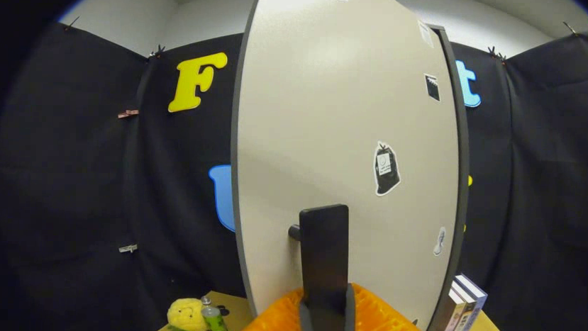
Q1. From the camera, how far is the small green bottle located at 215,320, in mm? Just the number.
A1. 541

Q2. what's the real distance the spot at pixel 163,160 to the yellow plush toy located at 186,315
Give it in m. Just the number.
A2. 0.727

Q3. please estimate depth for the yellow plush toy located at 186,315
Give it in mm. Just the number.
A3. 543

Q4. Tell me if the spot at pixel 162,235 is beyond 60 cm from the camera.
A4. yes

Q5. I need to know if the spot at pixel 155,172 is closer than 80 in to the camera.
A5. yes

